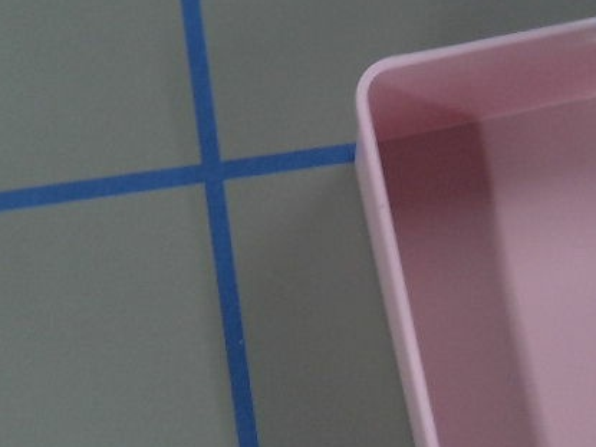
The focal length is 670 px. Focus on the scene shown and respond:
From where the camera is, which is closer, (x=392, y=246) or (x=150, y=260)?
(x=392, y=246)

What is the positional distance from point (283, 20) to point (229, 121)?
0.06m

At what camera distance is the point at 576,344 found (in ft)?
1.12

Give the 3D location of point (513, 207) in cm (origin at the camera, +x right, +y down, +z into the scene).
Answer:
(11.4, -0.8, 34.9)

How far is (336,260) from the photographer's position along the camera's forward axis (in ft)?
1.14

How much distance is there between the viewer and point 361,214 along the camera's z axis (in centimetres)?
35.1

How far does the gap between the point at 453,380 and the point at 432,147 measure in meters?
0.12

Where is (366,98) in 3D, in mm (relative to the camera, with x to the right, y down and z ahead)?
(27, -48, 260)

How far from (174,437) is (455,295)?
0.16 meters

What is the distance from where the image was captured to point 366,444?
1.108 ft

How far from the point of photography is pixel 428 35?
1.190 feet

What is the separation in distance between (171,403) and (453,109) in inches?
7.99

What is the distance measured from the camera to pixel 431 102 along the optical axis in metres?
0.30

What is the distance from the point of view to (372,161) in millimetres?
248

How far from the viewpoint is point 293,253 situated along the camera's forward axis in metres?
0.35

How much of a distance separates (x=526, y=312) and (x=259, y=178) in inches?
6.17

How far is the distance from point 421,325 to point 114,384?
0.16 metres

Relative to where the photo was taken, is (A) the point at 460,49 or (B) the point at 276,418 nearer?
(A) the point at 460,49

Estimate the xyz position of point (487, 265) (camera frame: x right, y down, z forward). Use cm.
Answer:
(10.0, 2.2, 34.6)

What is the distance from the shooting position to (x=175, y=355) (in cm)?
34.2
